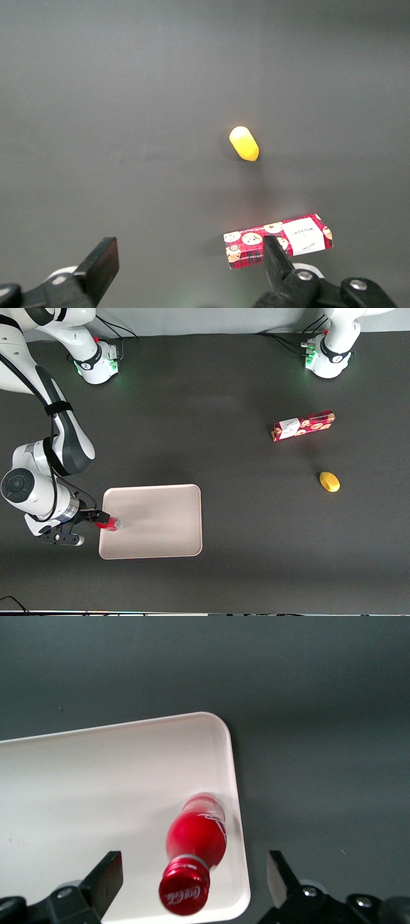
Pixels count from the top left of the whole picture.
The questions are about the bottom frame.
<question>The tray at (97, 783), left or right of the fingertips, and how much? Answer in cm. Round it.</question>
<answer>Left: 13 centimeters</answer>
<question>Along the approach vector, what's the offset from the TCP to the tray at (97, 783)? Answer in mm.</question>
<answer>Roughly 166 millimeters</answer>
